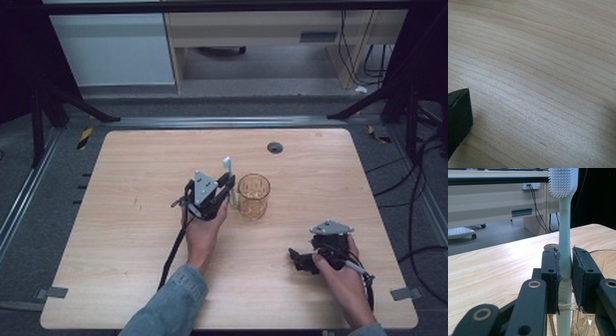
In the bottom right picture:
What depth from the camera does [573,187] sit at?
0.280 feet

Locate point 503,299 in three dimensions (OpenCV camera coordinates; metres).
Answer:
(-0.042, 0.073, 0.237)

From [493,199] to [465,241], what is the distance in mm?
743

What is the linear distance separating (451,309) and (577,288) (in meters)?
0.21

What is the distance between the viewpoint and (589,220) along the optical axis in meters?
1.50

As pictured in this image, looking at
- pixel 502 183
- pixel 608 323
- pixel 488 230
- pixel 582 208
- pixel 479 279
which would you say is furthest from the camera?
pixel 488 230

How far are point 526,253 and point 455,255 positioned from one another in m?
0.16

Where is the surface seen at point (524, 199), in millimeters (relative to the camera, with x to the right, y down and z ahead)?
(-67, -497, 1464)

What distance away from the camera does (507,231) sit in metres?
2.08

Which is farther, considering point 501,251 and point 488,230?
point 488,230

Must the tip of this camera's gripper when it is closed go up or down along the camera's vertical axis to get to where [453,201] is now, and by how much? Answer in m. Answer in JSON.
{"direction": "up", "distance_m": 0.398}

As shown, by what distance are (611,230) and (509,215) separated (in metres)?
1.15

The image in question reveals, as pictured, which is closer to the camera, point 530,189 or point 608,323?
point 608,323

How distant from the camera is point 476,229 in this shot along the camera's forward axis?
2.19 metres

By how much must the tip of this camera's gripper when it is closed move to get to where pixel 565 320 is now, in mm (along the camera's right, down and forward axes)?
(3, 45, 3)

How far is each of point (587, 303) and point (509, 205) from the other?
4.757 feet

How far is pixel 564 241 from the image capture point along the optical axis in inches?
3.70

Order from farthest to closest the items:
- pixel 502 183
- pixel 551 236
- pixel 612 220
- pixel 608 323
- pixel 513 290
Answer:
pixel 612 220 > pixel 502 183 > pixel 551 236 > pixel 513 290 > pixel 608 323

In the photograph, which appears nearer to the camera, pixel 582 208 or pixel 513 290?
pixel 513 290

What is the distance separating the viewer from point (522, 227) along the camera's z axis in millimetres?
2186

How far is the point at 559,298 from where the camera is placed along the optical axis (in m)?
0.11

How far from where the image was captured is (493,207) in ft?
4.55

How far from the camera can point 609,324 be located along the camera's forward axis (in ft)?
0.21

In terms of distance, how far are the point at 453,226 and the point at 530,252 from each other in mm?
1180

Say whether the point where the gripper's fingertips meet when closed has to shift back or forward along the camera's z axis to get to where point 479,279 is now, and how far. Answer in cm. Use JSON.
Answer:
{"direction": "forward", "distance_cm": 17.4}

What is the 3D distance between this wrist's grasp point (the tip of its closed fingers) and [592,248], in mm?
291

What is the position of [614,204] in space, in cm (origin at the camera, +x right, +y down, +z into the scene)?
(69.6, -40.4, 120.3)
